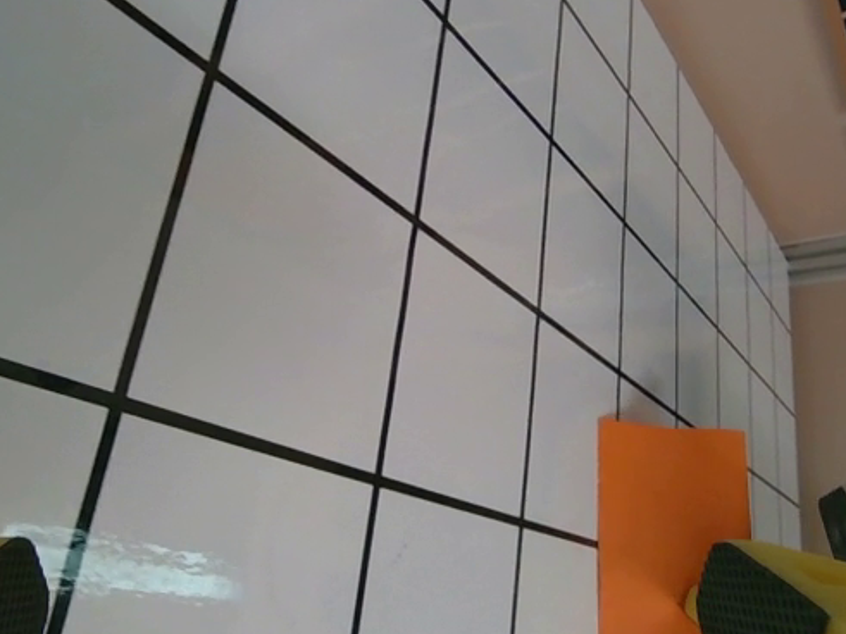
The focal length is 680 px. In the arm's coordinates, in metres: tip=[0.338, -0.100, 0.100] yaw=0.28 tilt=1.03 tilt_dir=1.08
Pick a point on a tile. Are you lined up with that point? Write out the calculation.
Tile: pixel (7, 93)
Spot straight below the gripper: (62, 528)
Offset right in the image ~ -0.023 m
Offset up in the image ~ 0.097 m
Image right, in the arm's axes = (cos(yaw), sin(yaw)) = (cos(0.28), sin(0.28)) = (0.961, 0.276)
Image up, in the arm's axes = (-sin(yaw), cos(yaw)) = (-0.276, 0.961)
Move = offset right * image right + offset up * image up = -0.023 * (0.961, 0.276) + 0.097 * (-0.276, 0.961) = (-0.049, 0.087) m
Goal = tip + move = (0.338, -0.100) + (-0.049, 0.087) = (0.289, -0.013) m
Length of the move = sqrt((-0.049)**2 + 0.087**2) = 0.100 m
Lined up (within 0.02 m)? 0.100 >= 0.02, so no
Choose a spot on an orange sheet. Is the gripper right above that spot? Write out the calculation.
Orange sheet: pixel (672, 486)
Spot straight below the gripper: (62, 528)
Offset right in the image ~ 0.318 m
Offset up in the image ~ 0.002 m
Image right, in the arm's axes = (cos(yaw), sin(yaw)) = (cos(0.28), sin(0.28)) = (0.961, 0.276)
Image up, in the arm's axes = (-sin(yaw), cos(yaw)) = (-0.276, 0.961)
Move = offset right * image right + offset up * image up = 0.318 * (0.961, 0.276) + 0.002 * (-0.276, 0.961) = (0.305, 0.090) m
Goal = tip + move = (0.338, -0.100) + (0.305, 0.090) = (0.643, -0.010) m
Length of the move = sqrt(0.305**2 + 0.090**2) = 0.318 m
Lined up (within 0.02 m)? 0.318 >= 0.02, so no
